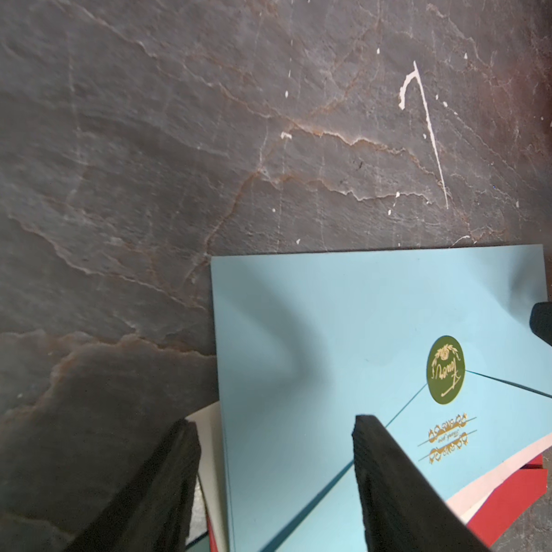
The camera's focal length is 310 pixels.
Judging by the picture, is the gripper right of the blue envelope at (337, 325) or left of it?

Left.

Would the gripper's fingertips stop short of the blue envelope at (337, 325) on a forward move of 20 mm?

Yes.

